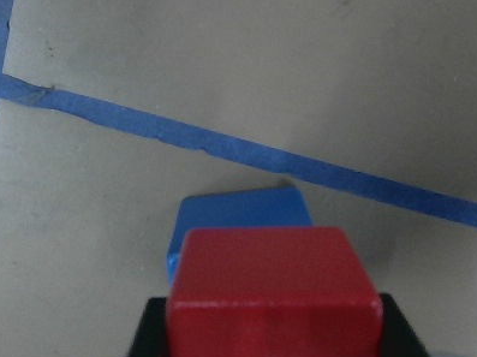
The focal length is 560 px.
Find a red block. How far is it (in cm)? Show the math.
Position in the image: (275, 310)
Endpoints: (167, 319), (381, 319)
Apparent size = 381 − 167 = 214 px
Real size ≈ 4.9 cm
Distance from the camera = focal length × real size / apparent size = 560 × 4.9 / 214 = 12.8 cm
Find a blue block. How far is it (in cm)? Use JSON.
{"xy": [273, 207], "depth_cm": 20.5}
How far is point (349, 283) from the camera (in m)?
0.136
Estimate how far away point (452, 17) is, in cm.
20.8
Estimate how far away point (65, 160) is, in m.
0.222
